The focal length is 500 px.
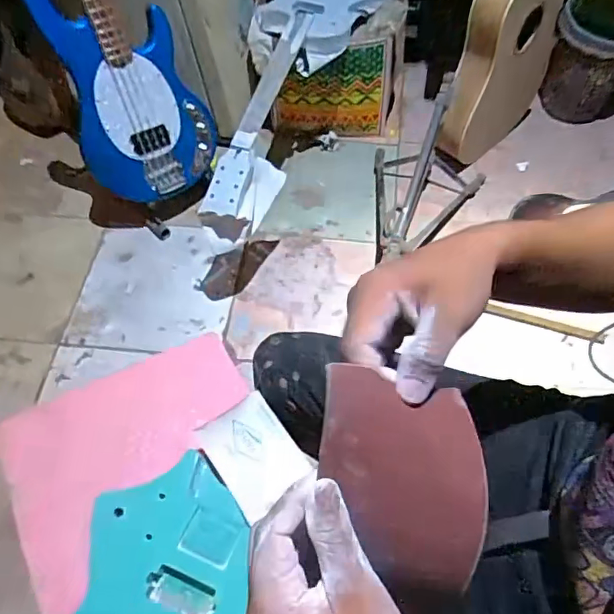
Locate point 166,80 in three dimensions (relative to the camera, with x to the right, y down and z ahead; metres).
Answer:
(-0.329, -0.531, 1.279)

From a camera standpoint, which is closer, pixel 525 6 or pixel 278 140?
pixel 525 6

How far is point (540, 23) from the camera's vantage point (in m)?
1.33

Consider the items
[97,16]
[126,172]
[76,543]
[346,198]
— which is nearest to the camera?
[76,543]

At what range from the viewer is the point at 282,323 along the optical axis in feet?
4.19

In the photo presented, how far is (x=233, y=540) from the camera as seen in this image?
0.57 meters

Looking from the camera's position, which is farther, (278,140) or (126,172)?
(278,140)

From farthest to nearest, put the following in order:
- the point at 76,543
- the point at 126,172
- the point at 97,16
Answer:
the point at 126,172, the point at 97,16, the point at 76,543

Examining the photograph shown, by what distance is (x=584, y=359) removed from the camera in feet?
3.61

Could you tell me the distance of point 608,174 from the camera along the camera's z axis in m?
1.54

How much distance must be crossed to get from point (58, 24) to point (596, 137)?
147.9cm

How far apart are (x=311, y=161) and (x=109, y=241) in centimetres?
63.0

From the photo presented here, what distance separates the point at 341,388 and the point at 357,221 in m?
1.22

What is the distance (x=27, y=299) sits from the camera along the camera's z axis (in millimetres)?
1387

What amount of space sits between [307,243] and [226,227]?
12.89 inches

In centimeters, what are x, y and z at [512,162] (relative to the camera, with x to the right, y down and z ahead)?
(63.3, -43.6, 153.7)

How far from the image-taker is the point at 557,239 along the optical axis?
340mm

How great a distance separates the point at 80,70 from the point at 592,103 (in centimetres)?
141.6

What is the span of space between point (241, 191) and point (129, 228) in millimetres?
481

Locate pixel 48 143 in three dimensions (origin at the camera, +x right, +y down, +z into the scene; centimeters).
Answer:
(-78.0, -48.6, 164.2)

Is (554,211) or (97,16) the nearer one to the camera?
(97,16)

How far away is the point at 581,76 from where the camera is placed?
1.51 metres

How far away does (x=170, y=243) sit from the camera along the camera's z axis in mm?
1437
